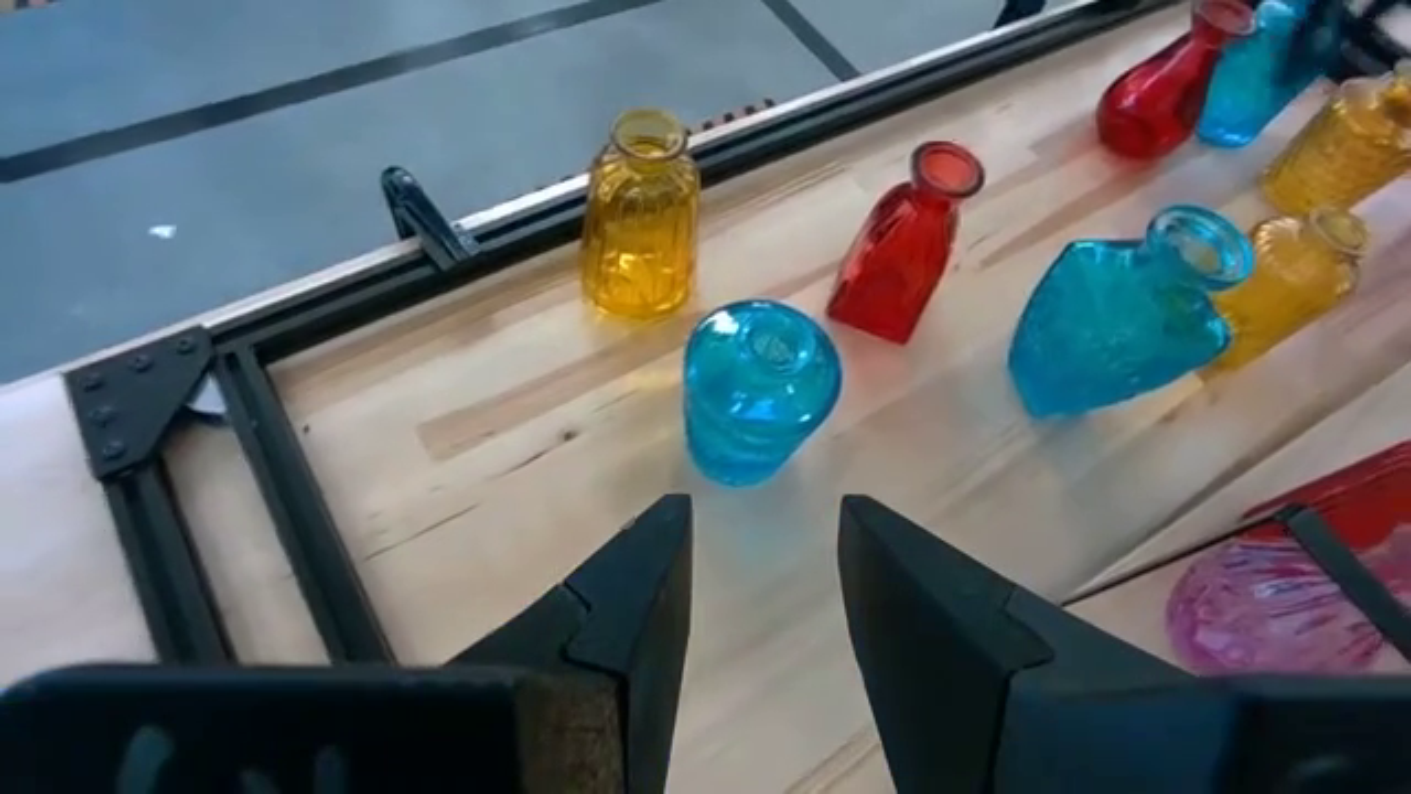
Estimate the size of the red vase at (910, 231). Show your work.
Actual size ≈ 11.5 cm
Edge pixels: (860, 330), (956, 144)
Size in pixels = sqrt((956 - 860)^2 + (330 - 144)^2) = 209 px
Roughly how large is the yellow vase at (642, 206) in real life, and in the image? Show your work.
Actual size ≈ 10.7 cm
Edge pixels: (631, 315), (652, 111)
Size in pixels = sqrt((652 - 631)^2 + (315 - 111)^2) = 205 px
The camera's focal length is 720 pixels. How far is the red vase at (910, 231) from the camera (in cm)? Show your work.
Distance from the camera = focal length * actual size / size in pixels = 720 * 11.5 / 209 = 39.6 cm
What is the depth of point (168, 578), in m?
0.295
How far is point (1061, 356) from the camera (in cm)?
36.8
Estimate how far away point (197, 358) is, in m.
0.336
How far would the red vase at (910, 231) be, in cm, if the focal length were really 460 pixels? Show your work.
Distance from the camera = focal length * actual size / size in pixels = 460 * 11.5 / 209 = 25.3 cm
